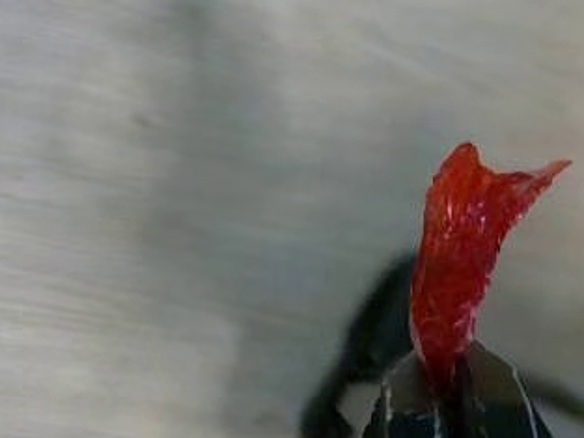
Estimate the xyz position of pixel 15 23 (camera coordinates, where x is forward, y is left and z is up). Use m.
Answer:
(0.601, 0.205, 0.147)

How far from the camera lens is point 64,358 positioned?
59.2 cm

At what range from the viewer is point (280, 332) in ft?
1.933

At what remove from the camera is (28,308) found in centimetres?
59.4

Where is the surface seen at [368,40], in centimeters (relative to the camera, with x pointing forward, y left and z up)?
(60.2, -6.1, 14.2)

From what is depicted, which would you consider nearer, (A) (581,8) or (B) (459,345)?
(B) (459,345)

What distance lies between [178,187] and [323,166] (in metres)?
0.113

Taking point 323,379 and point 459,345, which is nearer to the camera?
point 459,345

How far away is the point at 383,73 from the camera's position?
1.970ft

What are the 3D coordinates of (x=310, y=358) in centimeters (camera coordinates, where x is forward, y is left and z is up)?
(58.8, -1.5, -10.9)

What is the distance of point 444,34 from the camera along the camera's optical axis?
1.978ft

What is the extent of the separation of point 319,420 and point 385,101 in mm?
258

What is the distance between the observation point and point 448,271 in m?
0.095

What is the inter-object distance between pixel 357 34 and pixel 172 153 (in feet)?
0.565

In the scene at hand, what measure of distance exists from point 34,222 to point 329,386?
25.7cm

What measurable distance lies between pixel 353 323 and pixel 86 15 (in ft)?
1.025

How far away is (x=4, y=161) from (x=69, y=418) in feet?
0.657

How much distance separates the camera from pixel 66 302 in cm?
59.5

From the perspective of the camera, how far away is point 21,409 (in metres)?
0.591

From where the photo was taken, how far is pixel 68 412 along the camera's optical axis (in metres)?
0.592
